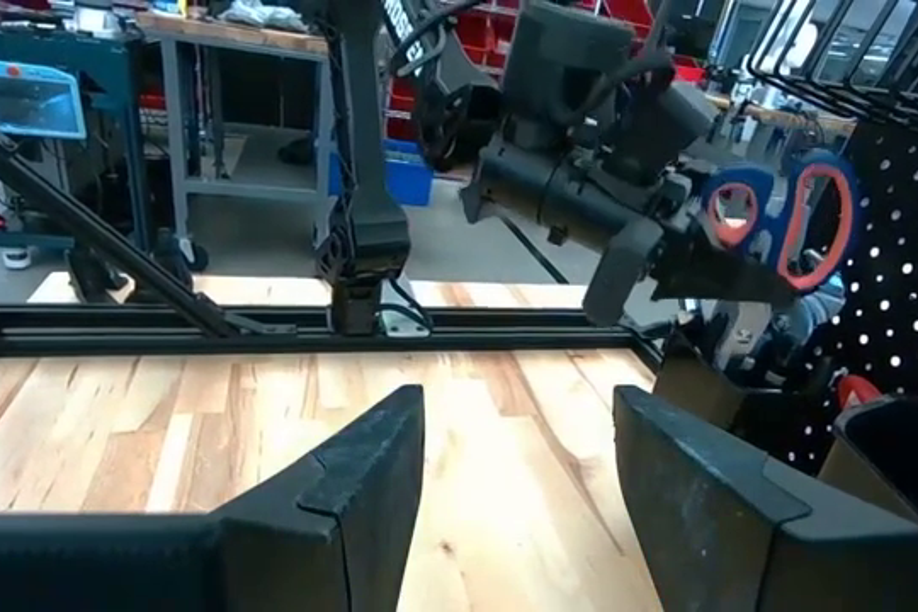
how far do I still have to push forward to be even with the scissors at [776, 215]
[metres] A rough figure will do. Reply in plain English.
Along the gripper's pointing direction, the scissors at [776, 215] lies ahead of the fingertips by 0.22m.
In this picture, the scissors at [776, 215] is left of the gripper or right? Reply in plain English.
To line up with the scissors at [776, 215], the gripper must shift right.
